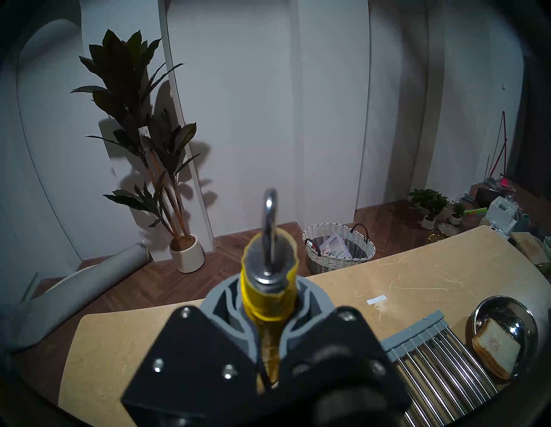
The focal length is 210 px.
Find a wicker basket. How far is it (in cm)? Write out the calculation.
Location: (360, 246)
Opposite edges: (306, 251), (368, 236)
Apparent size = √((368 − 306)² + (251 − 236)²) = 64 px
Actual size ≈ 37.5 cm
Distance = focal length × actual size / apparent size = 210 × 37.5 / 64 = 123.0 cm
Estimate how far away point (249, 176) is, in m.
1.702
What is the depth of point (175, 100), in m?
1.203
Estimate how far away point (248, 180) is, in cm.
171.5
